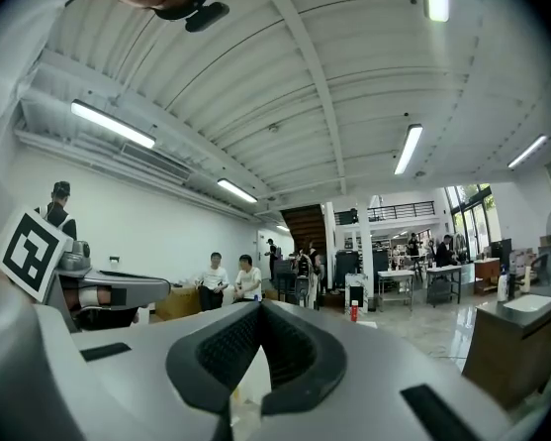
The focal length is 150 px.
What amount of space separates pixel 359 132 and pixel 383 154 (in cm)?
78.3

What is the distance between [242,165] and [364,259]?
3.110 meters

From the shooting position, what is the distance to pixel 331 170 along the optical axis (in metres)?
2.787

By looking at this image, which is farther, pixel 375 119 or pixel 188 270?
pixel 188 270

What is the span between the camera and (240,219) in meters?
4.576

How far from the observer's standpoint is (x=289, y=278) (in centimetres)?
332.7

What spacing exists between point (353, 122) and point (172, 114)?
2221mm

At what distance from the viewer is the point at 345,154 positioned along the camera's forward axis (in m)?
2.268

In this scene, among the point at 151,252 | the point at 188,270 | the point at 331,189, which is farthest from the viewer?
the point at 331,189

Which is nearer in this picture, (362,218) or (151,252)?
(151,252)

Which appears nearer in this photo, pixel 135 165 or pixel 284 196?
pixel 135 165

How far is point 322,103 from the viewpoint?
1297 mm

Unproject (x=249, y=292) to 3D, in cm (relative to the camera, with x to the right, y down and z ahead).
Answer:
(-39.5, 113.9, 218.1)

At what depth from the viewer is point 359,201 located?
329.0cm

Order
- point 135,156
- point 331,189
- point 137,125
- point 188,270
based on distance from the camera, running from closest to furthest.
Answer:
1. point 137,125
2. point 135,156
3. point 188,270
4. point 331,189

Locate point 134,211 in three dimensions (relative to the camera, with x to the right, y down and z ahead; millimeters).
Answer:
(-2498, -184, 2009)

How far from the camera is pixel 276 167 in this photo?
267.3cm

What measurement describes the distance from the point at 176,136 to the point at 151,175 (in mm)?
1001

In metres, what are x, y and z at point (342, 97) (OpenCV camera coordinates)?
(0.746, -1.327, 1.308)

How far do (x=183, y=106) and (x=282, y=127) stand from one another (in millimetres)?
1217

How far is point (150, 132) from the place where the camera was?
146.3 cm

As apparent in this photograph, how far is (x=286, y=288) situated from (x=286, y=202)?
2.187 m

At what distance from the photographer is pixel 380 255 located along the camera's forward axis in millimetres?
3035
